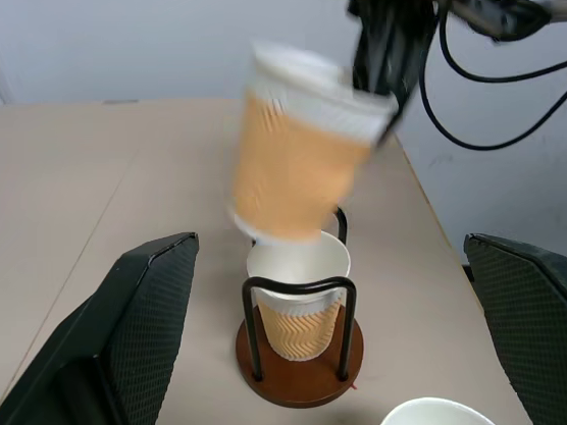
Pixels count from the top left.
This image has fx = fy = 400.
Find the holder. Give the pixel, then the depth in centimeters. <299, 315>, 26.3 centimetres
Where in the image can you see the held cup? <295, 156>
